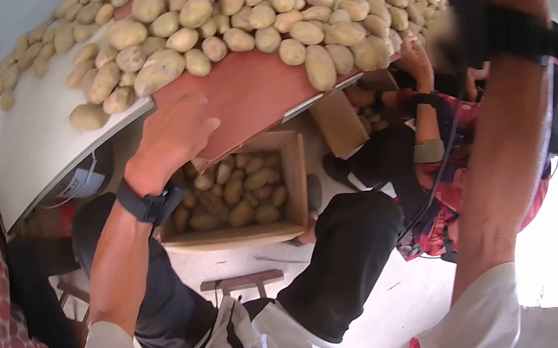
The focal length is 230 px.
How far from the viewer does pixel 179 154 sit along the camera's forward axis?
0.248 meters

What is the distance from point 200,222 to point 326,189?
0.470m

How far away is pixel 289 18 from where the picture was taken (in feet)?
1.508

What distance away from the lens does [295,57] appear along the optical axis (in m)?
0.451

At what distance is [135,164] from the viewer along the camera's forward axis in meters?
0.229

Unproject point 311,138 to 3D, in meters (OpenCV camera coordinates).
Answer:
(0.144, -0.158, 1.016)

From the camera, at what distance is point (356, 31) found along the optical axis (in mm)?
443

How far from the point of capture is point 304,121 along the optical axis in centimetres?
102.4

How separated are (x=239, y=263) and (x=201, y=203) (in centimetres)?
26.7

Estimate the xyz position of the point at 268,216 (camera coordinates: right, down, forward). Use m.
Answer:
(-0.034, 0.139, 0.755)

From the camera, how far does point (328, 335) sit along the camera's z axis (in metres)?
0.373

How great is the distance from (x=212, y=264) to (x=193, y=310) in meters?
0.393

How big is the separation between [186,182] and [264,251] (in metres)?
0.379

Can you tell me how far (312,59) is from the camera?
17.73 inches

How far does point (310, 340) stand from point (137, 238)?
0.365 metres

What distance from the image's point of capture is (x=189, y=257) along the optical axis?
742 millimetres

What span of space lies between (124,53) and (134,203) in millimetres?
309

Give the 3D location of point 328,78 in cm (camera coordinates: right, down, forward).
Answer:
(10.5, -20.0, 45.2)
